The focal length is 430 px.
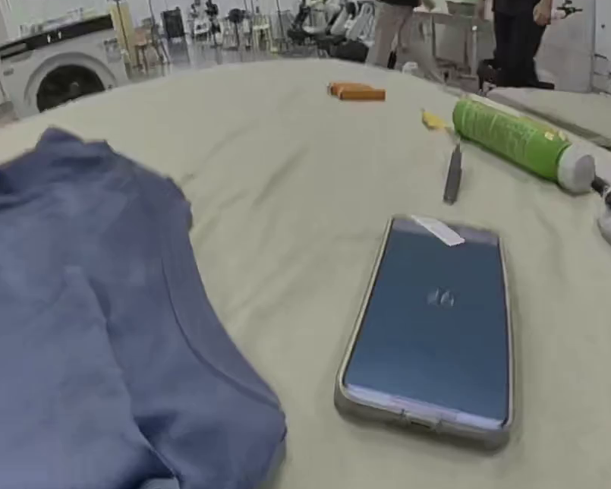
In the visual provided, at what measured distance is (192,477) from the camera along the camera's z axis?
0.327 ft

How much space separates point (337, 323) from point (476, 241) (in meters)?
0.114

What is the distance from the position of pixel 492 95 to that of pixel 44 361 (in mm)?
1703

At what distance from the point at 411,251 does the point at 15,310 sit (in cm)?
23.6

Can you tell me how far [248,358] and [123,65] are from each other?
2174mm

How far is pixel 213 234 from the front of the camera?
0.287m

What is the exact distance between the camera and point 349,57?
472.1 cm

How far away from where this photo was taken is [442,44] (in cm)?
569.7

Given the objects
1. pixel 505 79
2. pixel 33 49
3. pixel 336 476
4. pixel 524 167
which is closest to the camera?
pixel 336 476

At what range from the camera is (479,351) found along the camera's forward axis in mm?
182

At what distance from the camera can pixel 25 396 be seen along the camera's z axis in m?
0.158

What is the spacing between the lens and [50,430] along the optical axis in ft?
0.464

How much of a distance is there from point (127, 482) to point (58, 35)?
2238 mm

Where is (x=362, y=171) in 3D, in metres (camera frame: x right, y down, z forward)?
(0.051, -0.063, 0.382)

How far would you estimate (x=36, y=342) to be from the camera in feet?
0.616

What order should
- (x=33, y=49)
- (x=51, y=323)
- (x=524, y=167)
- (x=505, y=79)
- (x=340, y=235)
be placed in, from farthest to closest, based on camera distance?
1. (x=505, y=79)
2. (x=33, y=49)
3. (x=524, y=167)
4. (x=340, y=235)
5. (x=51, y=323)

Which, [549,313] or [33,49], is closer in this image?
[549,313]

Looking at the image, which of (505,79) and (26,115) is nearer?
(26,115)

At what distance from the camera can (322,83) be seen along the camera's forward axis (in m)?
0.803

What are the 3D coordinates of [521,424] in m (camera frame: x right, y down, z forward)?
(0.094, 0.067, 0.159)

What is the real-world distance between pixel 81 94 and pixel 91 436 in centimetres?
226.1

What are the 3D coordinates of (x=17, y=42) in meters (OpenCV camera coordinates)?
(-1.269, -1.068, 1.645)

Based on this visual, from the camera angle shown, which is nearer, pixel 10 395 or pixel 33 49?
pixel 10 395
